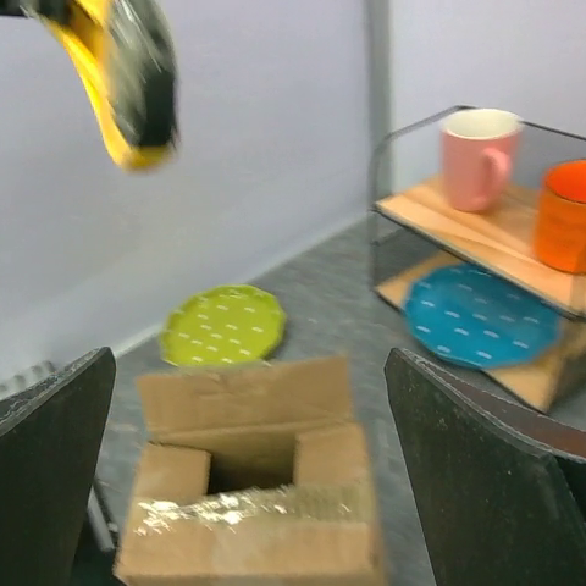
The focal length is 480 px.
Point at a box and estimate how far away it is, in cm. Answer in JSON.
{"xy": [254, 493], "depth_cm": 31.9}
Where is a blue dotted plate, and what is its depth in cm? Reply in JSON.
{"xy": [471, 318], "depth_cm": 65.3}
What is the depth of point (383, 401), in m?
0.610
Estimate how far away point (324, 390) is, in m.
0.345
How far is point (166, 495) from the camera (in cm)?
33.8
